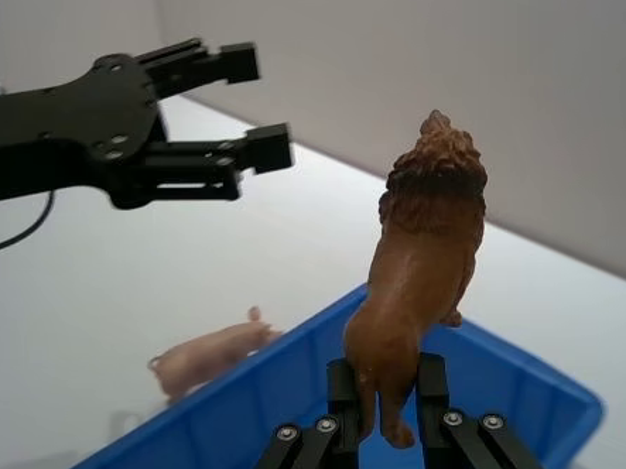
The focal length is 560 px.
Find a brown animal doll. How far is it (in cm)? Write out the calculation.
Position in the image: (433, 201)
Endpoints: (370, 266), (463, 291)
Span in pixels = √((463 − 370)² + (291 − 266)²) = 96 px
Actual span ≈ 3.0 cm
Distance = focal length × actual span ÷ span in pixels = 560 × 3.0 ÷ 96 = 17.5 cm
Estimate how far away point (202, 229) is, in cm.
61.3
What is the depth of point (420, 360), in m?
0.165
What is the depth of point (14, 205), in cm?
66.4
